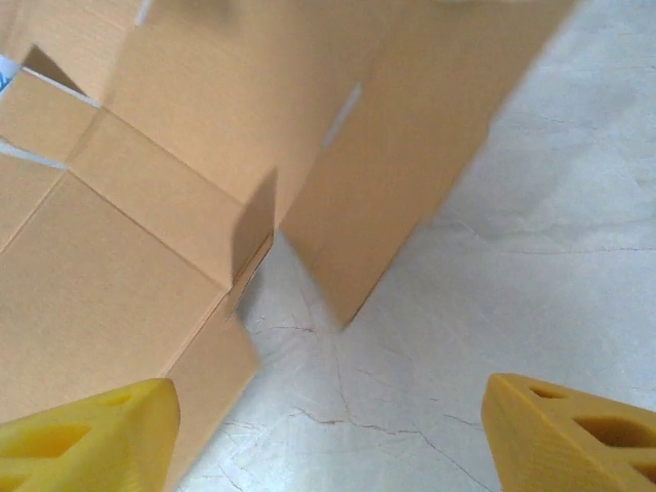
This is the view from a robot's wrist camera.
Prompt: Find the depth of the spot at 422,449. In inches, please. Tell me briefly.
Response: The spot at 422,449 sits 7.6 in from the camera.

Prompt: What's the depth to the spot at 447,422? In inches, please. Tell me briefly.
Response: The camera is separated from the spot at 447,422 by 7.7 in.

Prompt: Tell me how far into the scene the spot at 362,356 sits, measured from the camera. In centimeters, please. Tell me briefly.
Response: From the viewpoint of this photo, the spot at 362,356 is 22.6 cm away.

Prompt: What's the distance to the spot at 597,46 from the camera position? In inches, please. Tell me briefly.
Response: The camera sees the spot at 597,46 at a depth of 11.1 in.

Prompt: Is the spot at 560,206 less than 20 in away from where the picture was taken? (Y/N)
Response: Y.

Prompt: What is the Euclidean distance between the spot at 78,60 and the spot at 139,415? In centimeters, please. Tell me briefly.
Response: The real-world distance between the spot at 78,60 and the spot at 139,415 is approximately 26.1 cm.

